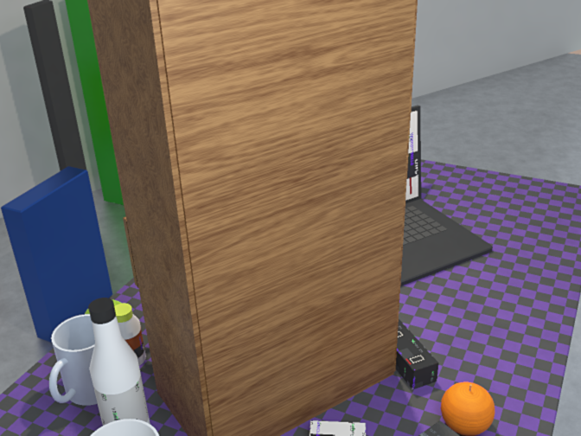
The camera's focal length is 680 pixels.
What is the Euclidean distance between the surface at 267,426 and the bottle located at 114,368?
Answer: 0.22 m
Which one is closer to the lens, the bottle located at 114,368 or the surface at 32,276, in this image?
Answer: The bottle located at 114,368
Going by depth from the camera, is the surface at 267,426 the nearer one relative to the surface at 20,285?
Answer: Yes
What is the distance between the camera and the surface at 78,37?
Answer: 2.72 m
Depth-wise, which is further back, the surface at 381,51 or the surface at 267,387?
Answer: The surface at 267,387
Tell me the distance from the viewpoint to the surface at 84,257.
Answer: 2.31 m
